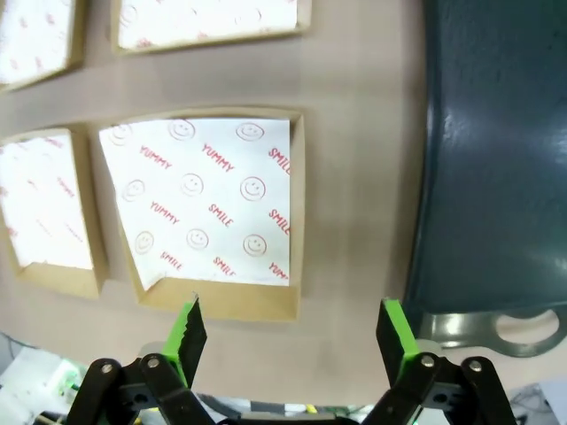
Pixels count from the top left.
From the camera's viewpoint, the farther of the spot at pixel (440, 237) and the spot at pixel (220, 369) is the spot at pixel (220, 369).
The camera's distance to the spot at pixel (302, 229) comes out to 23 centimetres.
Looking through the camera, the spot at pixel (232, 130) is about 20 centimetres away.
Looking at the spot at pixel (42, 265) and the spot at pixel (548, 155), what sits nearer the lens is the spot at pixel (548, 155).
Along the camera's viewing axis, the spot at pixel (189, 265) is 25 centimetres out.
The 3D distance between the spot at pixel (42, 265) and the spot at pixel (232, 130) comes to 26 centimetres.
